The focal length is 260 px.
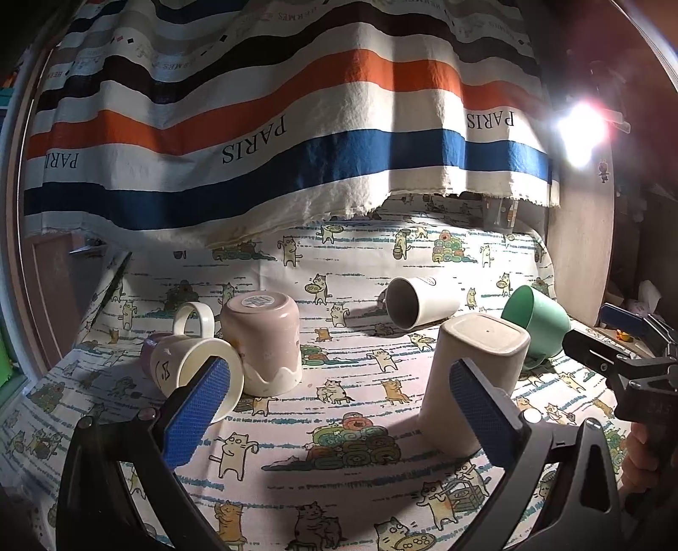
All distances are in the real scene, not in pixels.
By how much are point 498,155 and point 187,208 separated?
0.57 m

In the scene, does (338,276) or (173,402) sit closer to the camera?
(173,402)

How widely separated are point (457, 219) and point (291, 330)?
0.50 meters

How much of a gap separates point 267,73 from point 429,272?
466 mm

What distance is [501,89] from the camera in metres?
0.34

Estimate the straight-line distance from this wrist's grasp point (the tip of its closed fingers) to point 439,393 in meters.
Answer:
0.10

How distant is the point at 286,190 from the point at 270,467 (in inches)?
11.95

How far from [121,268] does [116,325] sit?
0.10 meters

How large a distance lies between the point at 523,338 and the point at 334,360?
22.8 cm

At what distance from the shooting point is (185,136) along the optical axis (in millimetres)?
333

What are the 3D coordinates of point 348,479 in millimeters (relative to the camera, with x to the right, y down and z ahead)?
(8, 146, 154)

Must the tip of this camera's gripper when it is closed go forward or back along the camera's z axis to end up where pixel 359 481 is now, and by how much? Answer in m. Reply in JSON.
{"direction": "forward", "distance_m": 0.022}

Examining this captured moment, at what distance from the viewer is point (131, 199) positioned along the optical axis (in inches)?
11.51

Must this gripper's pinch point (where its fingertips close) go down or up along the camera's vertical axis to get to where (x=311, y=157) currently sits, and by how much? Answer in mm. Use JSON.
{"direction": "up", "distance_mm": 195}

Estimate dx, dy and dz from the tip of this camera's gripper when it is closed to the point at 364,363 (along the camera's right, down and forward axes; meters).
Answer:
(0.033, 0.065, 0.180)

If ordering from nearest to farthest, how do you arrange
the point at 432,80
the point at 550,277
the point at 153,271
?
the point at 432,80 < the point at 153,271 < the point at 550,277

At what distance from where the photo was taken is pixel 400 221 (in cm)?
51.1

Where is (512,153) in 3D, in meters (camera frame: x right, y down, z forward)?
(0.338, -0.251, 0.375)

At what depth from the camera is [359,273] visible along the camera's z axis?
45.2 cm

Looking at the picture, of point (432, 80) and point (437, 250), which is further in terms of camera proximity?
point (437, 250)

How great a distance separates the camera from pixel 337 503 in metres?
0.13

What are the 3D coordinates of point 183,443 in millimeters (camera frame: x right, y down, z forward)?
(-50, 52, 62)

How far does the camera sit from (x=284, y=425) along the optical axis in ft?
0.69

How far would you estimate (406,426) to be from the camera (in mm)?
206

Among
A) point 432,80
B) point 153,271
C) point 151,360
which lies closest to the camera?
point 151,360

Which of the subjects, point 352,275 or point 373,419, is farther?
point 352,275

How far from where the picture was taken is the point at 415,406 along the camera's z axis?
0.23 meters
